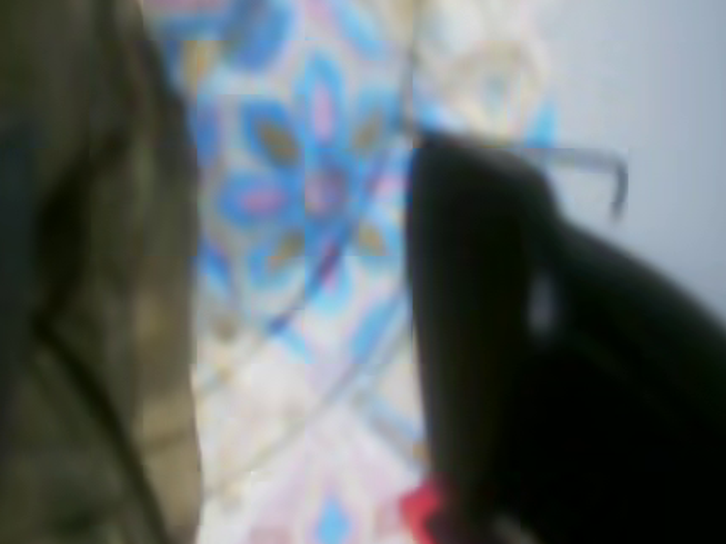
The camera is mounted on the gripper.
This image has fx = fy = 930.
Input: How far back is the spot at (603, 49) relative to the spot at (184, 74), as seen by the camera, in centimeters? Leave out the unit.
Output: 6.9
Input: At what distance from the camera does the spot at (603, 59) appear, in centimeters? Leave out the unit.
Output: 32.2
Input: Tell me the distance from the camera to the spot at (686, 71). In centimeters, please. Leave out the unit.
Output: 34.2
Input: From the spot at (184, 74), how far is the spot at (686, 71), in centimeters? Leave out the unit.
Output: 18.4
